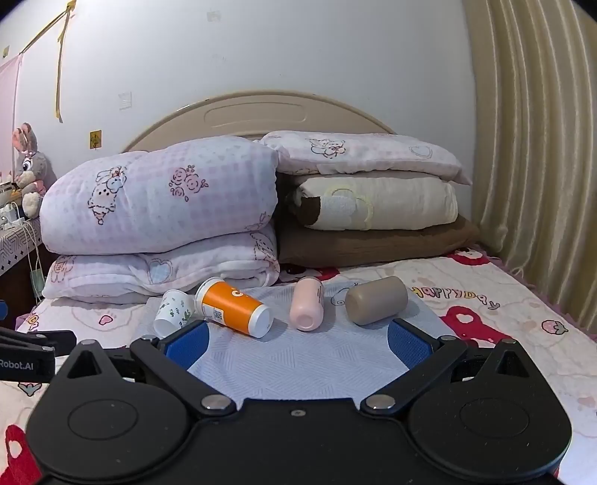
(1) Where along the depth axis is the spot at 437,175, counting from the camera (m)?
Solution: 0.744 metres
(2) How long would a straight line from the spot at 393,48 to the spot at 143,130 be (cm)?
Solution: 116.6 centimetres
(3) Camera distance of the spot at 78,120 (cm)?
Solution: 93.1 centimetres
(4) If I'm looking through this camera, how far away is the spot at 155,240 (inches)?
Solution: 22.3 inches
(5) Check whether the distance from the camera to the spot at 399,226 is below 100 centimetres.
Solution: yep
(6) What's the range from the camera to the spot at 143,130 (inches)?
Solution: 36.9 inches
